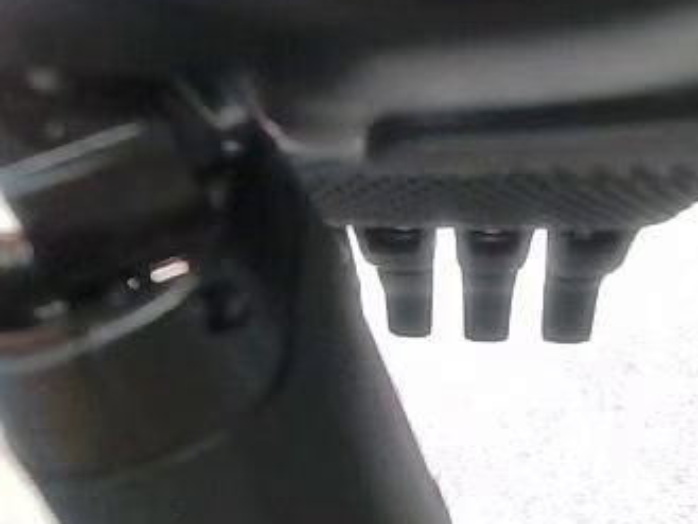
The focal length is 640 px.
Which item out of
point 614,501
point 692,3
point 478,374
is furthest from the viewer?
point 478,374

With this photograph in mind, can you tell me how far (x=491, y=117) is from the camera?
0.185ft

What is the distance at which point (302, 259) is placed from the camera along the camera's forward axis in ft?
0.22

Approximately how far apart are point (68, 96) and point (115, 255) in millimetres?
14

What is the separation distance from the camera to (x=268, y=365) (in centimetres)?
6.4

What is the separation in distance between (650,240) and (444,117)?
27.58 inches

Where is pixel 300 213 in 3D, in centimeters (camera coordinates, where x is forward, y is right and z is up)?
(6.8, -0.5, 0.5)

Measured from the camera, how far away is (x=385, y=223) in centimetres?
8.0

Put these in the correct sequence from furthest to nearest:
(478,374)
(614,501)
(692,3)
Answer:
1. (478,374)
2. (614,501)
3. (692,3)

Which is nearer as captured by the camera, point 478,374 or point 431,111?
point 431,111

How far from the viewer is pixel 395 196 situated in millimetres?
72

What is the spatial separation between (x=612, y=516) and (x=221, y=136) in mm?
515

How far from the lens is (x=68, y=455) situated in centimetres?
6.2

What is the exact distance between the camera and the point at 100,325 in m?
0.06

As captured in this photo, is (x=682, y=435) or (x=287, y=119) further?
(x=682, y=435)

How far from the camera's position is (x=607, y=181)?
0.07 m

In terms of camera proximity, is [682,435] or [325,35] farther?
[682,435]

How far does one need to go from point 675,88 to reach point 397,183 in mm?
28

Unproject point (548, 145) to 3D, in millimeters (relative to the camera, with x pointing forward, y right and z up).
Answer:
(58, 18, 10)

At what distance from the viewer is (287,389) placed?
0.214ft

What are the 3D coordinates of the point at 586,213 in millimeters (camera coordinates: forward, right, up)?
(74, 28, 6)

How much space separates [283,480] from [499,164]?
0.04m
